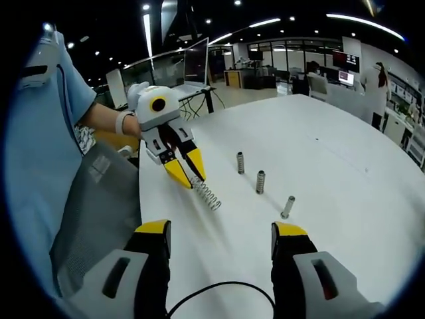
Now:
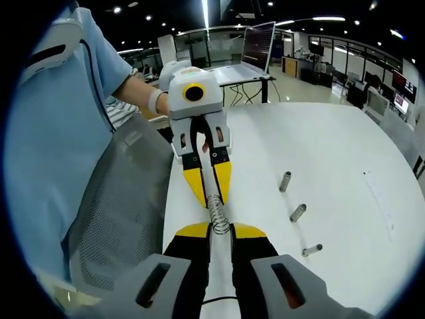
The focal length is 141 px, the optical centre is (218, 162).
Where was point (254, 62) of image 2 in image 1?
[194, 78]
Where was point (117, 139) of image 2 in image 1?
[86, 164]
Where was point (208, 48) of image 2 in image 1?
[153, 77]
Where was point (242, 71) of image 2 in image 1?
[186, 89]
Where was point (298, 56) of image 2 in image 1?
[239, 67]
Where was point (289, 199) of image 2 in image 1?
[249, 176]
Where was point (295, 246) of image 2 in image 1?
[271, 212]
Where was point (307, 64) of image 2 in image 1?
[248, 72]
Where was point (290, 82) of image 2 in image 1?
[235, 92]
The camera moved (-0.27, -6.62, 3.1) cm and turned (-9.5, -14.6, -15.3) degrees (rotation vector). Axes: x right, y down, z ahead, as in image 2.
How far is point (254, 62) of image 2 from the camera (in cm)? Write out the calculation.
Match in image 1: (194, 78)
Lens distortion: too large to triangulate
Depth by eye ≈ 50.7 cm
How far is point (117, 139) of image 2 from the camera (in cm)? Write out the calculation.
Match in image 1: (86, 164)
Lens distortion: too large to triangulate
Depth by eye ≈ 27.1 cm
